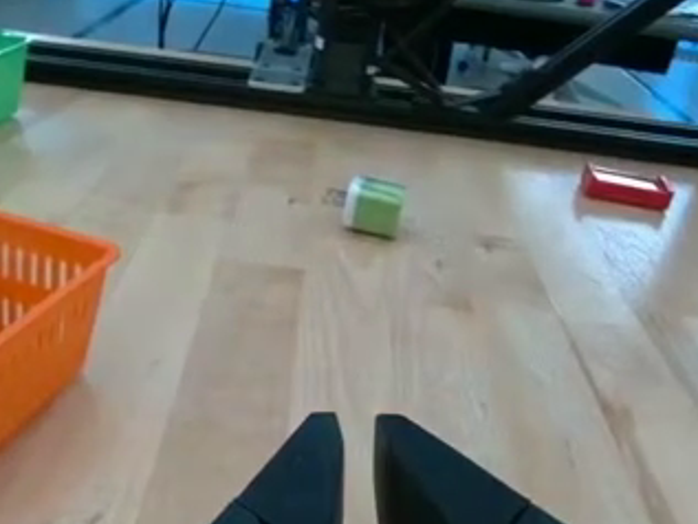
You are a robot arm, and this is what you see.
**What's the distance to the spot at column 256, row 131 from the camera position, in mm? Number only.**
586

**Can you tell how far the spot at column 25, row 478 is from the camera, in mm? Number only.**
233

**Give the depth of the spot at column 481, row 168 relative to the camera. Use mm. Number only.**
586

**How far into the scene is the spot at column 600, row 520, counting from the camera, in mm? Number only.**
263

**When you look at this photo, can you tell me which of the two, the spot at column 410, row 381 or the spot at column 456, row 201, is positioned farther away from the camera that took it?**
spot at column 456, row 201

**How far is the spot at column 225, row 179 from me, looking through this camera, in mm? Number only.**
490

